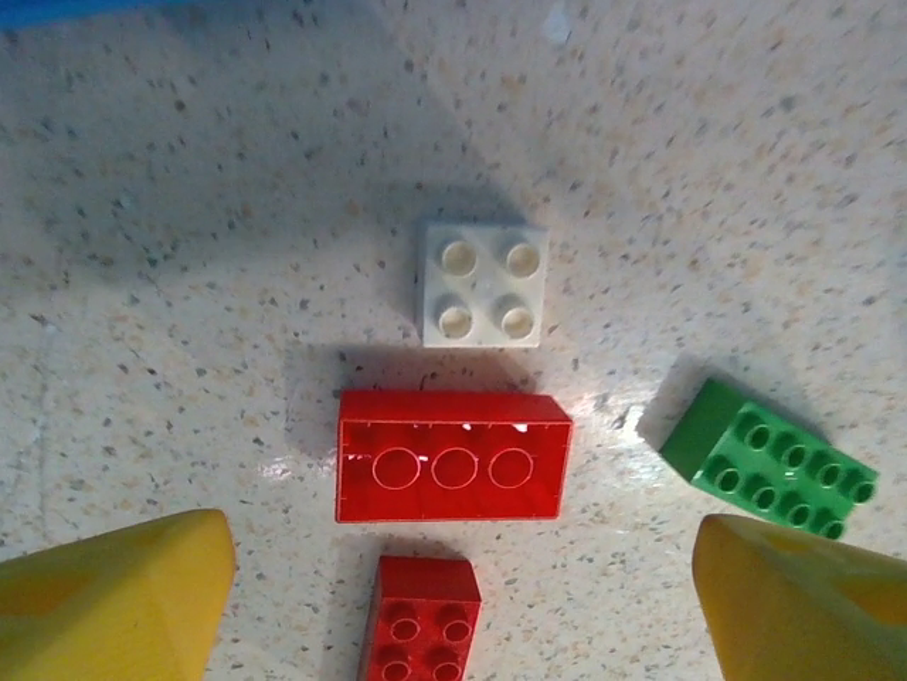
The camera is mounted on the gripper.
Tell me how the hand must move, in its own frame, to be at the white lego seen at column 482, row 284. right: 0.5 centimetres, up: 2.2 centimetres, forward: 6.3 centimetres
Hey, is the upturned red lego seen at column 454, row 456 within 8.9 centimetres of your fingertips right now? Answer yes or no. yes
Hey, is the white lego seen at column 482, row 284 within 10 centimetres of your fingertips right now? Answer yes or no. yes
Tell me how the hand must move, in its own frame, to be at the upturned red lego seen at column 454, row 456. left: 0.2 centimetres, down: 2.7 centimetres, forward: 5.6 centimetres
